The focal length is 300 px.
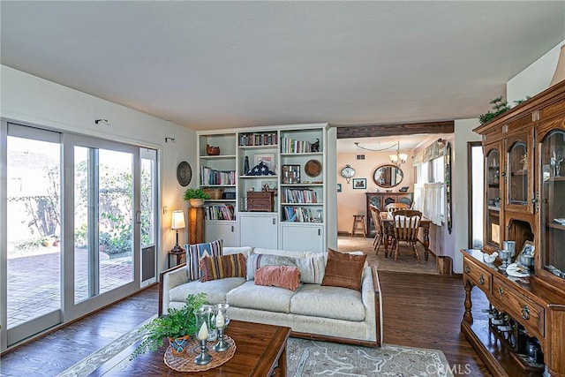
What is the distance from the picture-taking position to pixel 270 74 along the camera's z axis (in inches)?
109

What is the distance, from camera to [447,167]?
201 inches

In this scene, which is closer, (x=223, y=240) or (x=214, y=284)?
(x=214, y=284)

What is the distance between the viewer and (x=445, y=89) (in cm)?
321

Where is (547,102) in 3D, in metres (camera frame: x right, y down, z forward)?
(1.60, -0.52, 1.81)

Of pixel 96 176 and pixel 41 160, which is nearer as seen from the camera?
pixel 41 160

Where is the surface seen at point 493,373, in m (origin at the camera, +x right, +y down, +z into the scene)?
(1.59, 1.38, 2.25)

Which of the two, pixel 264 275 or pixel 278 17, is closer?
pixel 278 17

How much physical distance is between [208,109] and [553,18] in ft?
11.2

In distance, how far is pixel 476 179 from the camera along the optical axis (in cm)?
474

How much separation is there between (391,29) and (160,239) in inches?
161

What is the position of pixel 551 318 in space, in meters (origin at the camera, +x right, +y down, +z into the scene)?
(1.43, 0.69, 1.59)

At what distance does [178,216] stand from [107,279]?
4.29 feet

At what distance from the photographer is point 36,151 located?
9.75 ft

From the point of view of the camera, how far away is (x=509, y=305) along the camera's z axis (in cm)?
201

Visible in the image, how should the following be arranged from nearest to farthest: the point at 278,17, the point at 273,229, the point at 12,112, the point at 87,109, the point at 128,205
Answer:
the point at 278,17, the point at 12,112, the point at 87,109, the point at 128,205, the point at 273,229

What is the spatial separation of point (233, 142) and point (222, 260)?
2870mm

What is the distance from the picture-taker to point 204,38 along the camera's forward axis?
6.85ft

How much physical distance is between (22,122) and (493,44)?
399 cm

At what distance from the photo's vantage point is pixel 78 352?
2.63 metres

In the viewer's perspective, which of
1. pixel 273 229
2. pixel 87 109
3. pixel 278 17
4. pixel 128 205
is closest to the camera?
pixel 278 17

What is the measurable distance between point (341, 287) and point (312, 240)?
189 centimetres

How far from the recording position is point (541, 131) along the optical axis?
190 centimetres
